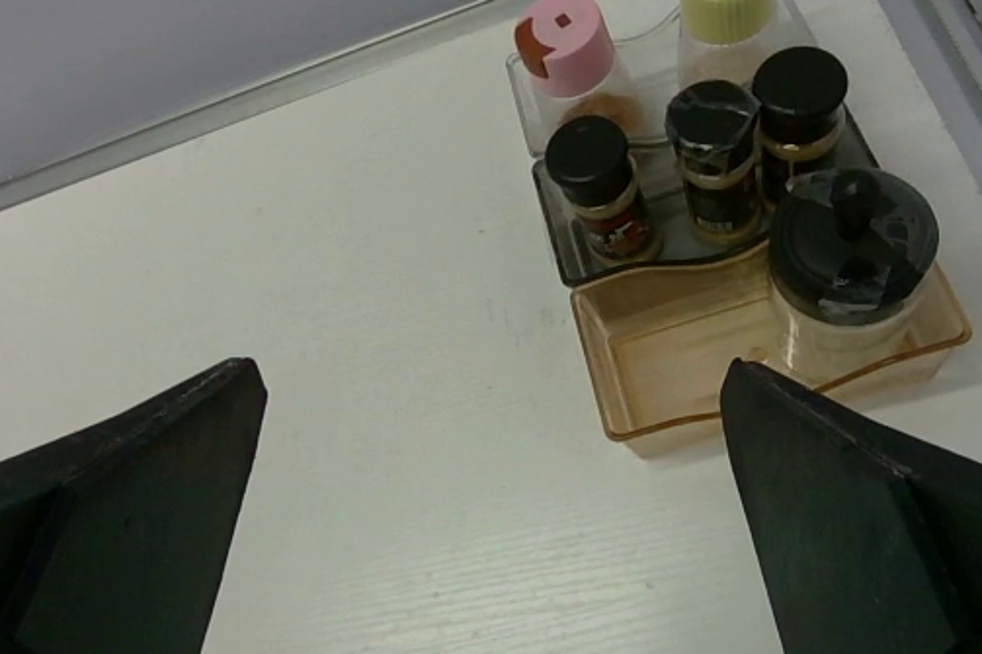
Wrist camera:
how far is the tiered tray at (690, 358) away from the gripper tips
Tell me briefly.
roughly 286mm
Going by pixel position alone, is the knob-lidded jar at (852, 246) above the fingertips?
Yes.
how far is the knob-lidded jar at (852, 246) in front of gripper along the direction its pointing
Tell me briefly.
Approx. 118mm.
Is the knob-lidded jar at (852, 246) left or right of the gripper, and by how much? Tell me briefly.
140mm to the right to line up with the knob-lidded jar at (852, 246).
